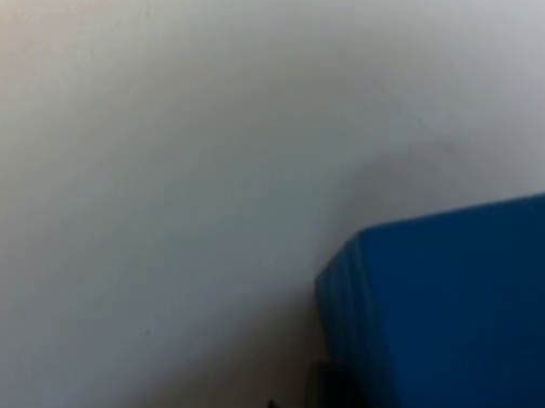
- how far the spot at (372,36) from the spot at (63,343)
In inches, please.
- Approximately 3.9 inches
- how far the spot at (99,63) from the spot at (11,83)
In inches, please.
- Approximately 0.8 inches
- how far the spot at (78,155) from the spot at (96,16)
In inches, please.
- Approximately 1.3 inches
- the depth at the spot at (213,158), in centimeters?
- Approximately 14.8 centimeters
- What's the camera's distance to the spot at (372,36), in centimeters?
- Approximately 15.9 centimeters
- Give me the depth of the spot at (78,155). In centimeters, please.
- Approximately 14.6 centimeters
